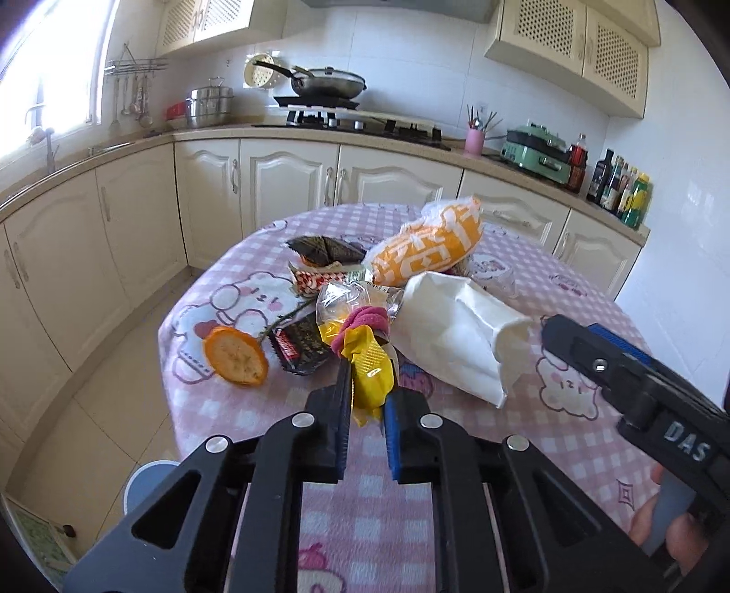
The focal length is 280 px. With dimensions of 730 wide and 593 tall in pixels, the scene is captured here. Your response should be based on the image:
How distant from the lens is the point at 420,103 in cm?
112.7

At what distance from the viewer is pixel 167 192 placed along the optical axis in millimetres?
1002

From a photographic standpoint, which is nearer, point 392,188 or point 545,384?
point 545,384

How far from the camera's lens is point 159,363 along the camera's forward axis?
89.0cm

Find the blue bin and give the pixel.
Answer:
(146, 479)

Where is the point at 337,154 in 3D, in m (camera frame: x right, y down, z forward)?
(-0.091, -0.472, 0.848)

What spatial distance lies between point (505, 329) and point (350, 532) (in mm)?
131

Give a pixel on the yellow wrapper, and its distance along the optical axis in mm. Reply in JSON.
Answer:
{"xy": [372, 365], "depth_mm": 111}

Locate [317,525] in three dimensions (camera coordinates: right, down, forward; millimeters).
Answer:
(-22, 108, 99)

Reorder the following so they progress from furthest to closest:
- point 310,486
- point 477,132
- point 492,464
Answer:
point 477,132, point 310,486, point 492,464

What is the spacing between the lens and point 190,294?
0.731 ft

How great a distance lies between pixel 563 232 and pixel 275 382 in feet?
3.319

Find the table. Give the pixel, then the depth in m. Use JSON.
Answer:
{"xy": [407, 524], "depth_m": 0.104}

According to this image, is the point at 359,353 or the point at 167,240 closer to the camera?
the point at 359,353

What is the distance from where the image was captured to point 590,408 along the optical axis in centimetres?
16.8

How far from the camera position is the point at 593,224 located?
73.3 cm

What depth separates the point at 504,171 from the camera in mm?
746

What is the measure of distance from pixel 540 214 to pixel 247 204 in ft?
3.595

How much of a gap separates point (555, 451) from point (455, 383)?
0.309 ft

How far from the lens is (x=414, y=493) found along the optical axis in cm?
11.9
